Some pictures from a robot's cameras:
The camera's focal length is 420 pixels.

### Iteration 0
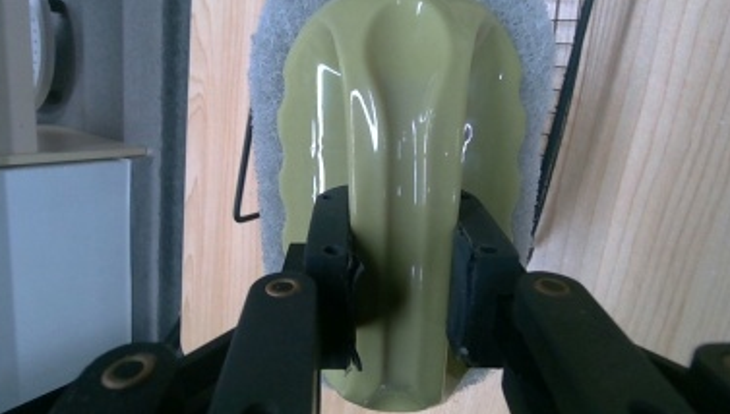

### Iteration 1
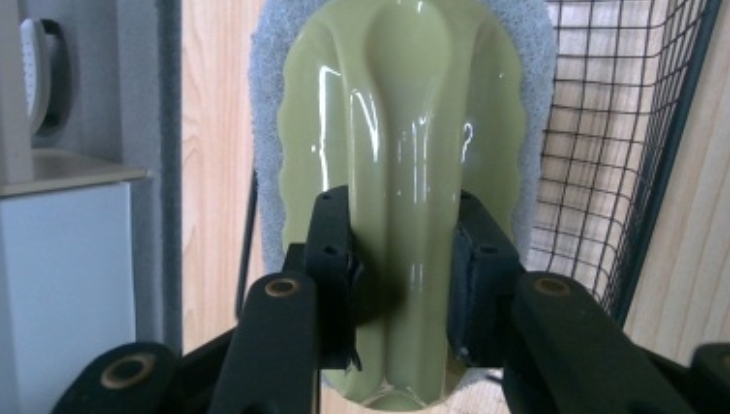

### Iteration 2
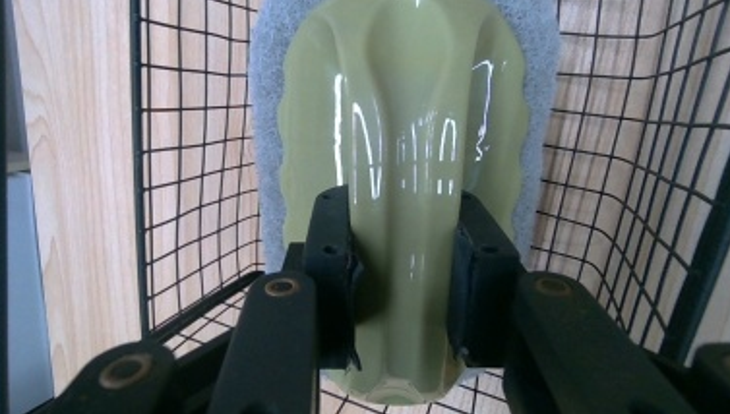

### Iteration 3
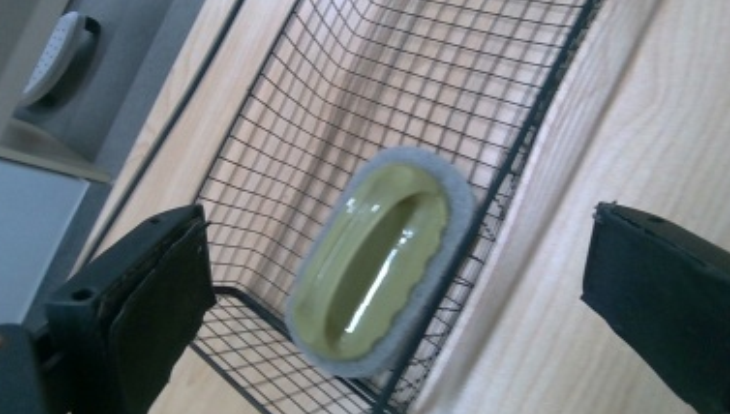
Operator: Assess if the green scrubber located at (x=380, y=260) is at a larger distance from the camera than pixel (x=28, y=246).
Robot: No.
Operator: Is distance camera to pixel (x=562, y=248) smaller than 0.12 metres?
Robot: No.
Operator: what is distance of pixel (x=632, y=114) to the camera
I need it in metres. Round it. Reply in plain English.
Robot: It's about 0.22 metres away.
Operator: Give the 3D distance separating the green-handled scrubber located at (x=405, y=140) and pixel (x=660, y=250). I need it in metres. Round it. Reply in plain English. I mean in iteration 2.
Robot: I get 0.13 metres.
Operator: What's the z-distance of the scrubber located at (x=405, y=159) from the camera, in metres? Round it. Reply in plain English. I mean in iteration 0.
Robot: Somewhere near 0.08 metres.
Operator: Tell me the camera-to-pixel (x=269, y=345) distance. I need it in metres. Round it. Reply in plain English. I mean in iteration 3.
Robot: About 0.28 metres from the camera.
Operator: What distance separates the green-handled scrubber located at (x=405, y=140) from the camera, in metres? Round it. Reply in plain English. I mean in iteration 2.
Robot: Maybe 0.08 metres.
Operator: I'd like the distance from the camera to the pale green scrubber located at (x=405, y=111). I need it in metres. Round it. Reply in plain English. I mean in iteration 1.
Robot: It's roughly 0.08 metres from the lens.
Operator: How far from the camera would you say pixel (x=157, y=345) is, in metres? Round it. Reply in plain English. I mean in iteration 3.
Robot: Looks like 0.07 metres.
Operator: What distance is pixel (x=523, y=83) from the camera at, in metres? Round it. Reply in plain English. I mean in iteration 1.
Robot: Looks like 0.10 metres.
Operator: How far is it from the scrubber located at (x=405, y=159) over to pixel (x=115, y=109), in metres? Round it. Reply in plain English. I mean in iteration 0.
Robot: Best guess: 1.66 metres.
